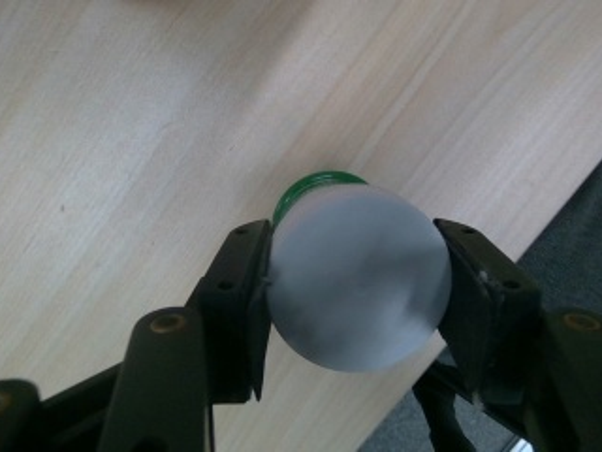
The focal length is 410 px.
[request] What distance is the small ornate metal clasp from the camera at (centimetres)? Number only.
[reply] not in frame
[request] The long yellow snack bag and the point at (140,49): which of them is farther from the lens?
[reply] not in frame
